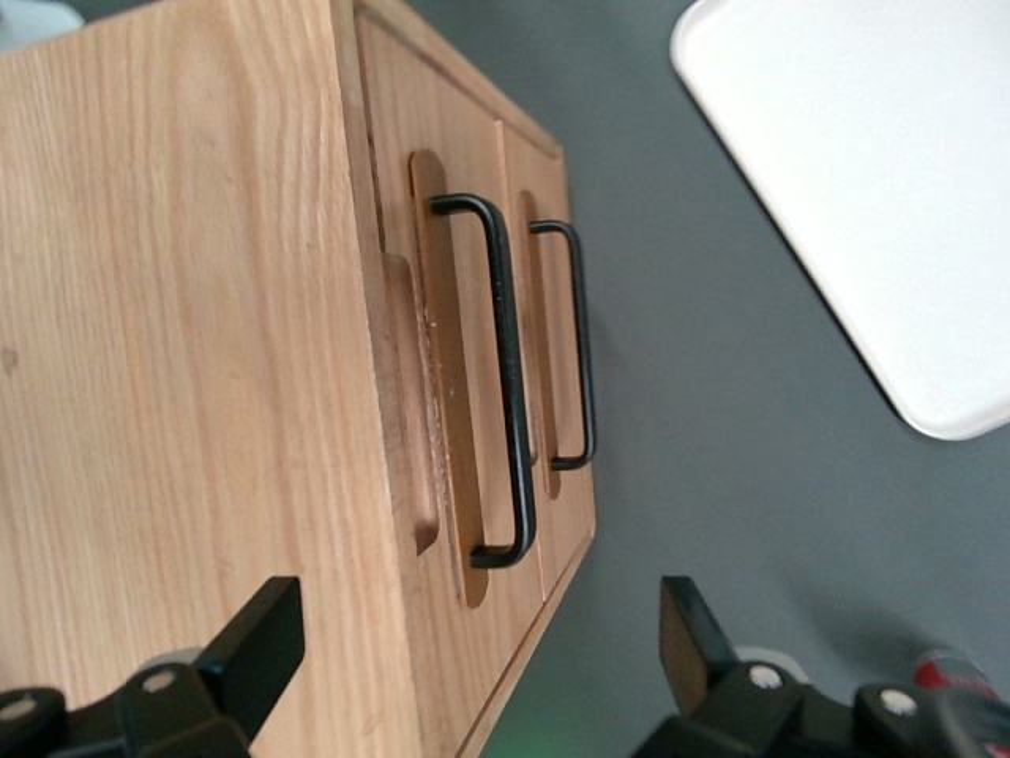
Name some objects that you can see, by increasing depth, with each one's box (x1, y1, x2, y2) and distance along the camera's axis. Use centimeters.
1. wooden cabinet: [0, 0, 595, 756], 23.3 cm
2. white tray: [671, 0, 1010, 439], 44.3 cm
3. red can: [914, 649, 1001, 700], 46.5 cm

